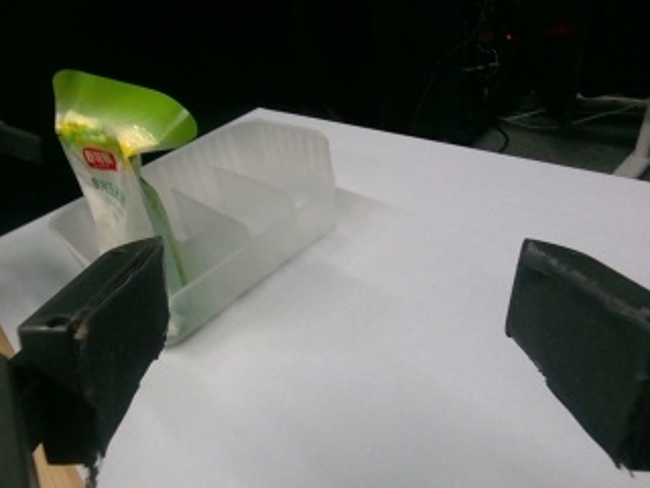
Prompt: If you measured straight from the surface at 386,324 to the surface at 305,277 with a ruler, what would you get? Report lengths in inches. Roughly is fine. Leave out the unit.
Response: 4

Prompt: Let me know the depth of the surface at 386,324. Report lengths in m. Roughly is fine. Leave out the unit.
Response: 0.34

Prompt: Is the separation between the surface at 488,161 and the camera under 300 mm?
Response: no

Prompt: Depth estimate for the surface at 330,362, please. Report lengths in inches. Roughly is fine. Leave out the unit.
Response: 13

